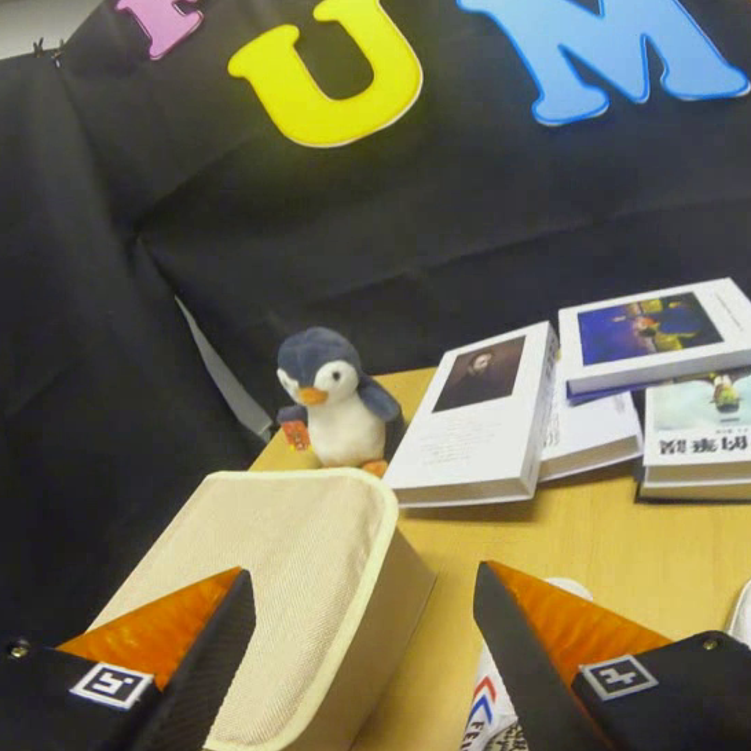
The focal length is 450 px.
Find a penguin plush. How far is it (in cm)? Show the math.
Location: (341, 413)
Endpoints: (285, 389), (400, 410)
Apparent span = sqrt((400 - 285)^2 + (410 - 389)^2) = 117 px
True span: about 14.2 cm
Depth = focal length * true span / apparent span = 450 * 14.2 / 117 = 54.6 cm
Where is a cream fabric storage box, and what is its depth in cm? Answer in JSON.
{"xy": [317, 564], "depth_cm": 28.2}
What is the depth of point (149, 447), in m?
1.007
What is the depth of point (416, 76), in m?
0.520
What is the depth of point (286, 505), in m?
0.354
